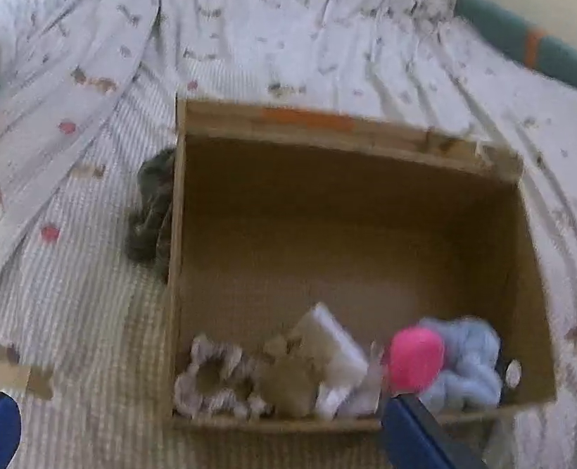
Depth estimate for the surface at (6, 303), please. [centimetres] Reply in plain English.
Along the camera's viewing axis, the surface at (6, 303) is 30 centimetres out.

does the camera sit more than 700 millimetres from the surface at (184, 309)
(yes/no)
no

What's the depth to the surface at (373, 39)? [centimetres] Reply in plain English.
Looking through the camera, the surface at (373, 39) is about 115 centimetres away.

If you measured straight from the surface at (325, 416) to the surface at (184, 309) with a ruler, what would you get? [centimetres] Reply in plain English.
In the real scene, the surface at (325, 416) and the surface at (184, 309) are separated by 14 centimetres, point to point.

